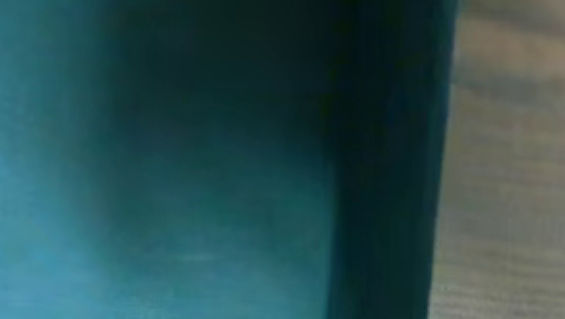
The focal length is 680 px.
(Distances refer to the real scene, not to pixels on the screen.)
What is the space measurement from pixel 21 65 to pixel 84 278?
5.4 centimetres

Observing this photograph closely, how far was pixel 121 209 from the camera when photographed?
172mm

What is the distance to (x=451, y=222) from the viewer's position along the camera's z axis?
182 millimetres

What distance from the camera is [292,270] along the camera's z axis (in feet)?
0.582

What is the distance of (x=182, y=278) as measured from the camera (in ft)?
0.575

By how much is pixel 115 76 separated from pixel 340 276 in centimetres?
7.6

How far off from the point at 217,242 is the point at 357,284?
0.038 meters

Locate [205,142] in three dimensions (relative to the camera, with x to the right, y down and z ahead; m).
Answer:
(-0.019, -0.004, 0.173)

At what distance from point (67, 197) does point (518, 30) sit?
125mm

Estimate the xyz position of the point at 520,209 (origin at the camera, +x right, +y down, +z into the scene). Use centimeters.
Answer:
(6.6, 1.4, 18.4)

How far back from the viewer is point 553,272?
186mm

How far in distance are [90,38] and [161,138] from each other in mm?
29

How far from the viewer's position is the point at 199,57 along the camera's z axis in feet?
0.566

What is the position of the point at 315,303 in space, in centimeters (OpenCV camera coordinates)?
(0.9, 3.8, 17.9)

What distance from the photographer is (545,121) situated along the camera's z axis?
18.3cm

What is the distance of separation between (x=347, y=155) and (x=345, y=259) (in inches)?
1.09

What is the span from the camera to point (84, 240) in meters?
0.172

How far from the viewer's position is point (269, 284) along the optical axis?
177mm
